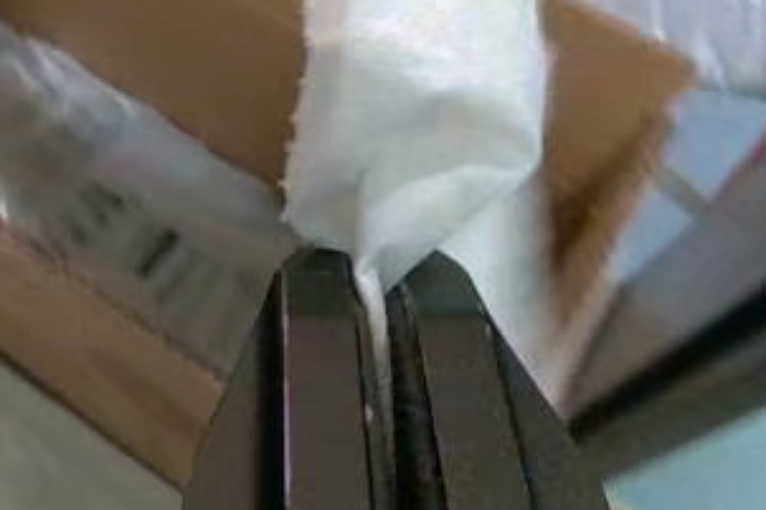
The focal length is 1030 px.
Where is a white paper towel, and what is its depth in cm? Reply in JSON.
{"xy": [422, 79], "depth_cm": 9.2}
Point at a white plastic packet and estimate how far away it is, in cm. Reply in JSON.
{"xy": [117, 194], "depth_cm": 61.9}
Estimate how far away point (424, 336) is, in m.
0.084
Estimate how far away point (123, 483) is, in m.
0.689
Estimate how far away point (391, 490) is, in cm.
7.4
